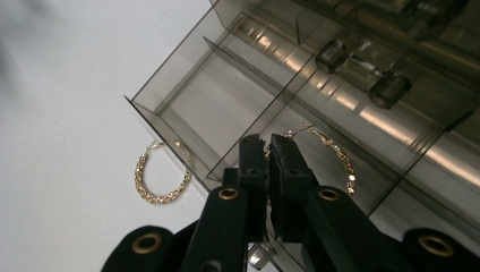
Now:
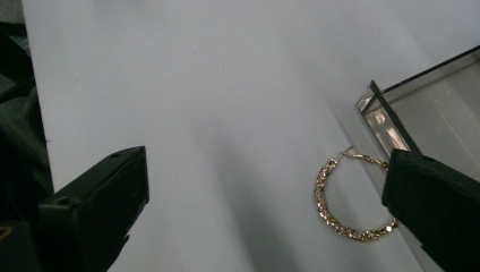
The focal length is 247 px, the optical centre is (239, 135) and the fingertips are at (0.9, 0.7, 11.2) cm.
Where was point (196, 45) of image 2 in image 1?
[58, 117]
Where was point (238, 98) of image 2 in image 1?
[85, 141]
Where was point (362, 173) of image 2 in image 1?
[164, 156]
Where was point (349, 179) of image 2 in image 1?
[156, 164]
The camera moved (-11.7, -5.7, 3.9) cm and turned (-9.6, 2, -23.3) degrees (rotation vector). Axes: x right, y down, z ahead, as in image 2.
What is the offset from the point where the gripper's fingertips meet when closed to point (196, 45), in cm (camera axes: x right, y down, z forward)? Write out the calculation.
In image 1: (58, 117)
Lens distortion: small
With the camera's turn undone = (58, 117) rotated by (9.6, -2, 23.3) degrees = (67, -4)
Parallax in x = 67 − 196 = -129 px
Pixels from centre = 67 − 239 = -172 px
Depth = (focal length × move right − pixels from centre × move ahead) / parallax = (247 × (-11.7) − (-172) × 3.9) / (-129) = (-2889.9 − (-670.8)) / (-129) = -2219.1 / (-129) = 17.2 cm
Right of the camera = (x − centre x) × depth / focal length = (196 − 239) × 17.2 / 247 = -3.0 cm
Down from the camera = (y − centre y) × depth / focal length = (45 − 135) × 17.2 / 247 = -6.3 cm
From the fingertips = (right, down, depth) − fingertips = (-3.0, -6.3, 17.2) − (0.9, 0.7, 11.2) = (-3.9, -7.0, 6.0) cm
Between the fingers? no
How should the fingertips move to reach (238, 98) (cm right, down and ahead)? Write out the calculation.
In image 1: (85, 141)
Lens distortion: small
With the camera's turn undone = (85, 141) rotated by (9.6, -2, 23.3) degrees = (87, 33)
Parallax in x = 87 − 238 = -151 px
Pixels from centre = 87 − 239 = -152 px
Depth = (focal length × move right − pixels from centre × move ahead) / parallax = (247 × (-11.7) − (-152) × 3.9) / (-151) = (-2889.9 − (-592.8)) / (-151) = -2297.1 / (-151) = 15.2 cm
Right of the camera = (x − centre x) × depth / focal length = (238 − 239) × 15.2 / 247 = -0.1 cm
Down from the camera = (y − centre y) × depth / focal length = (98 − 135) × 15.2 / 247 = -2.3 cm
From the fingertips = (right, down, depth) − fingertips = (-0.1, -2.3, 15.2) − (0.9, 0.7, 11.2) = (-1.0, -3.0, 4.0) cm
Between the fingers? no
